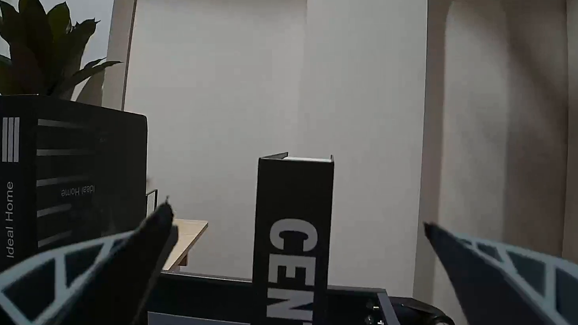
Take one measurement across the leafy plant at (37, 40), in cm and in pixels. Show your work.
True size: about 36.1 cm
Edge pixels: (17, 9), (71, 94)
Size in pixels = sqrt((71 - 17)^2 + (94 - 9)^2) = 101 px
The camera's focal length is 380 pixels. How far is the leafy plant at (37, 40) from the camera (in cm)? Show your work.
Depth = focal length * true size / size in pixels = 380 * 36.1 / 101 = 135.8 cm
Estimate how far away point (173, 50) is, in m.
1.70
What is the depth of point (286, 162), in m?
0.23
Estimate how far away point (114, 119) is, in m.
0.33
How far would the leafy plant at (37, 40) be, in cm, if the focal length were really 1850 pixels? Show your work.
Depth = focal length * true size / size in pixels = 1850 * 36.1 / 101 = 661.2 cm
